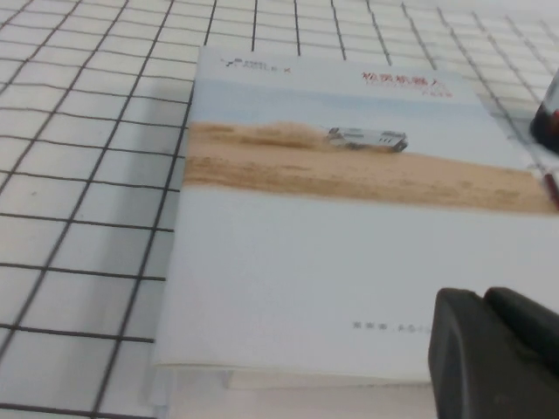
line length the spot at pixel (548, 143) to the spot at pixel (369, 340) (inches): 12.9
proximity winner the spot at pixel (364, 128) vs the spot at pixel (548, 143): spot at pixel (364, 128)
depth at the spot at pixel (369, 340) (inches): 8.5
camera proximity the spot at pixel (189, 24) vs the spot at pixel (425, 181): spot at pixel (425, 181)
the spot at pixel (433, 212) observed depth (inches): 11.2
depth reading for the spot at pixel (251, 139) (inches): 12.4
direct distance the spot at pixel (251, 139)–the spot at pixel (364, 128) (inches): 3.1
